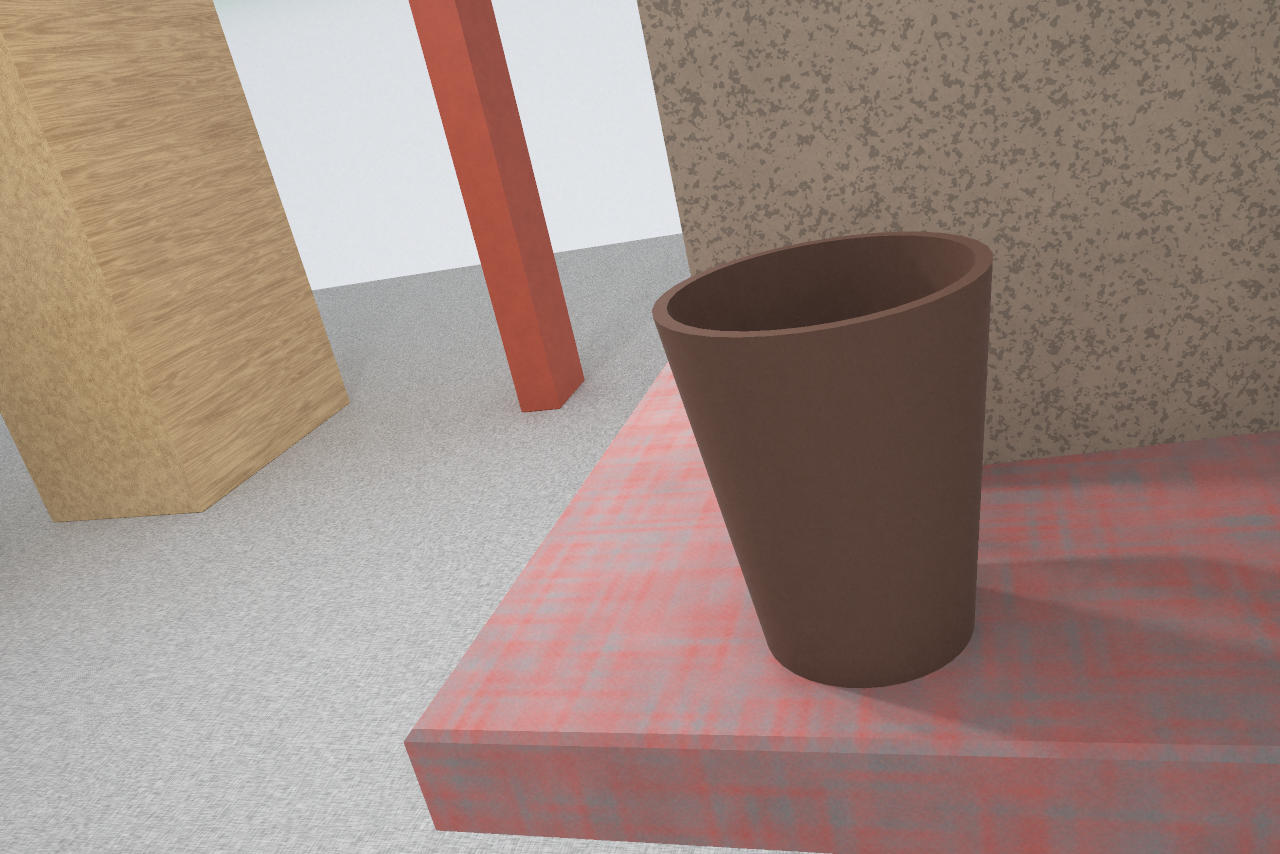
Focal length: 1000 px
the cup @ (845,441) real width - 53 mm
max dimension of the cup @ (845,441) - 96 mm
